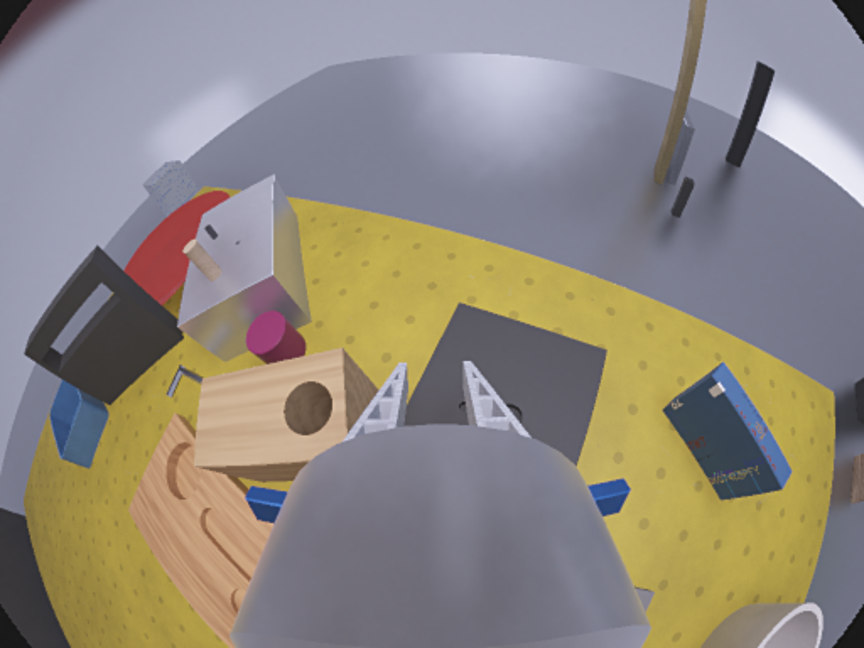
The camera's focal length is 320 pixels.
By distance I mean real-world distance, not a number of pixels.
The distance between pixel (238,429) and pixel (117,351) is 9.5 in.
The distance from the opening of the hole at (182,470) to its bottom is 0.5 in.
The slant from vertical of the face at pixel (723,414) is 0 deg.
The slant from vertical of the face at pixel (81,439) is 0 deg.
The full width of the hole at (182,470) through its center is 1.9 in.
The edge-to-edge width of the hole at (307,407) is 1.1 in.
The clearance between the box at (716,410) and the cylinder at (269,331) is 10.3 in.
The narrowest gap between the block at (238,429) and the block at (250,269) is 2.4 in.
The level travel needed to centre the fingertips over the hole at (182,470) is 8.6 in.
